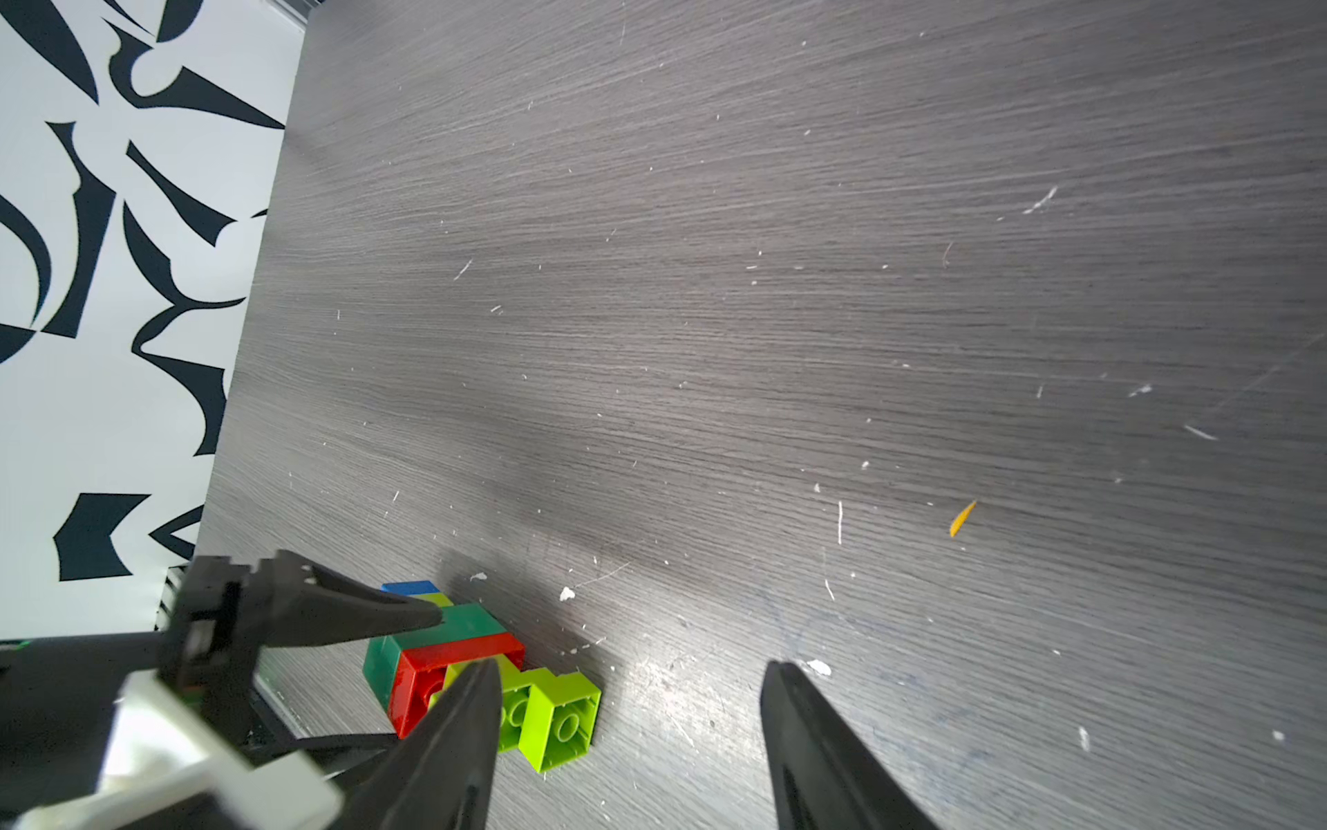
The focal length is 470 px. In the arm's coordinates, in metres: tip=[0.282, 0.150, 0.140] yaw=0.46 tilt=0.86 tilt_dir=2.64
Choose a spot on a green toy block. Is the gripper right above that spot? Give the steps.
Green toy block: at (560, 710)
Where the gripper would land: (805, 602)
Gap right in the picture ≈ -0.115 m
Gap up in the picture ≈ -0.055 m
Picture right, in the arm's axes = (cos(yaw), sin(yaw)) = (cos(0.46), sin(0.46)) = (0.896, 0.444)
Picture up, in the arm's axes = (-sin(yaw), cos(yaw)) = (-0.444, 0.896)
Move = gap right × picture right + gap up × picture up = -0.115 × (0.896, 0.444) + (-0.055) × (-0.444, 0.896) = (-0.079, -0.100) m
New position = tip + move = (0.282, 0.150) + (-0.079, -0.100) = (0.203, 0.050) m
Distance to move = √((-0.079)² + (-0.100)²) = 0.127 m
Lined up (within 0.02 m)? 0.127 ≥ 0.02, so no
